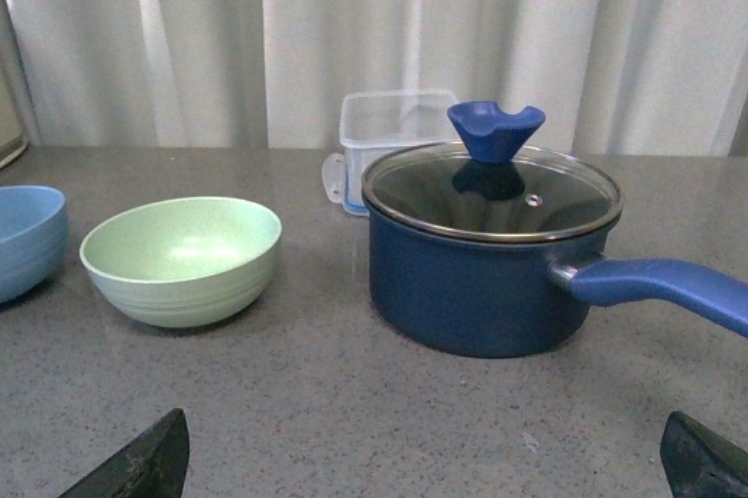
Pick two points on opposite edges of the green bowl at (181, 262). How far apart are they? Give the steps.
Real size ≈ 12.5 cm
Edges: (81, 262), (275, 262)
Apparent size = 275 − 81 = 194 px
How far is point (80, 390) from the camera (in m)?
0.345
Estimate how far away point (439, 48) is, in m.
0.682
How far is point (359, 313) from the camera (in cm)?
41.5
